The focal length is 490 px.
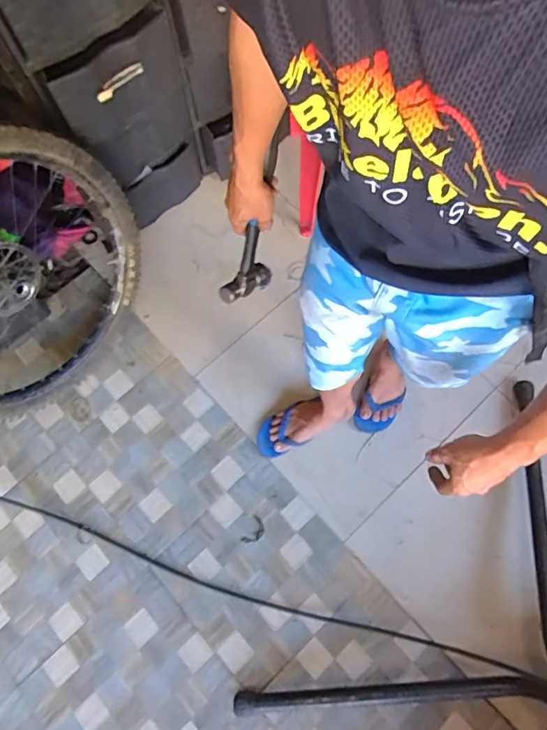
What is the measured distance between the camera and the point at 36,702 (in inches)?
44.88

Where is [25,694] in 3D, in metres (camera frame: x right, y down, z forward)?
(-0.584, 0.774, 1.147)

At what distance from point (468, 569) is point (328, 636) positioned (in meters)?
0.375

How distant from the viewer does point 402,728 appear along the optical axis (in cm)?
108.6

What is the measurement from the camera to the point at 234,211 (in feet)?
2.433

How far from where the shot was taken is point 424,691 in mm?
1079

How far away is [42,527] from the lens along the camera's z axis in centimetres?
126.3

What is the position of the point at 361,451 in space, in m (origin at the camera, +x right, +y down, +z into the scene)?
(0.232, 0.229, 1.294)

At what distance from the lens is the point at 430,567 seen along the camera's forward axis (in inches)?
47.34

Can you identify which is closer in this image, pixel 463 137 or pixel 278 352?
pixel 463 137

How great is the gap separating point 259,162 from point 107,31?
58.3 centimetres

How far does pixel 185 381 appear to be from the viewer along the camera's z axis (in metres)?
1.378

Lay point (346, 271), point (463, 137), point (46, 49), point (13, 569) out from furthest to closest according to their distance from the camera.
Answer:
point (13, 569)
point (46, 49)
point (346, 271)
point (463, 137)

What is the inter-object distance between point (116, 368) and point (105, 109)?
0.647 m

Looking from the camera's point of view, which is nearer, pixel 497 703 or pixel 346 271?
pixel 346 271

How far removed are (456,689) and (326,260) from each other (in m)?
1.007

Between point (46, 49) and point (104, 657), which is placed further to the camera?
point (104, 657)

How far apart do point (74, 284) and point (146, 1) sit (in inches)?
30.53

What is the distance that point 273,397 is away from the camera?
4.350 ft

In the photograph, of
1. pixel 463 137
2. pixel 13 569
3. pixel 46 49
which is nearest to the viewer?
pixel 463 137

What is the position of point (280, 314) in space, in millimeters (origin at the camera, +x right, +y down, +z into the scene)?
(21, -146, 1412)

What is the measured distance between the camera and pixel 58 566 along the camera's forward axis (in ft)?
4.045

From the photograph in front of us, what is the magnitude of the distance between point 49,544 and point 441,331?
112.9cm
